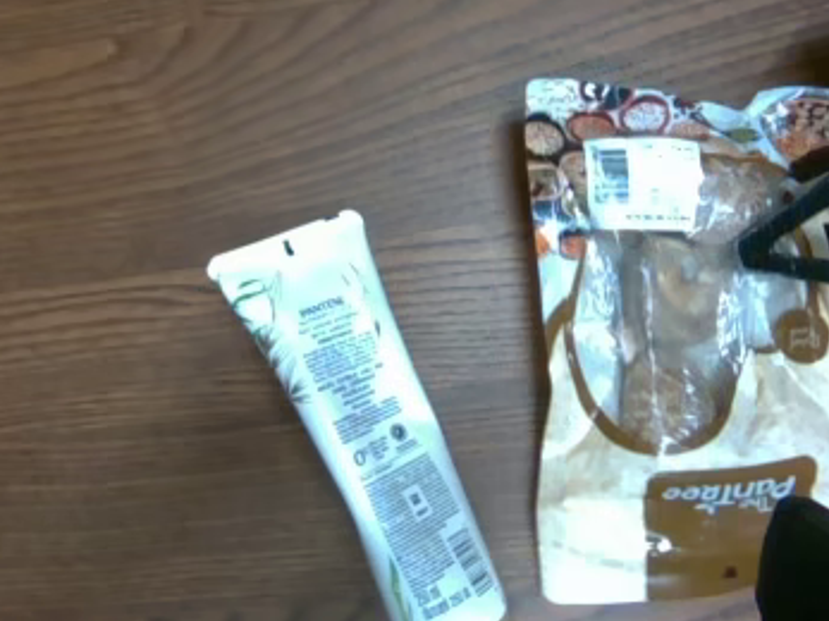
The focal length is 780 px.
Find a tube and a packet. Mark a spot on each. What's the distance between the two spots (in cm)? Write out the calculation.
Tube: at (302, 287), depth ≈ 34.5 cm
Packet: at (715, 397), depth ≈ 33.6 cm
Gap across the image ≈ 18.6 cm
Depth gap = 34.5 - 33.6 = 0.9 cm
Distance = √(gap across the image² + depth gap²) = √(18.6² + 0.9²) = 18.6 cm
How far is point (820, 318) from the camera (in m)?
0.338
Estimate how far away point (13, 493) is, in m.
0.378
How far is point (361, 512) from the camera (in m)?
0.315
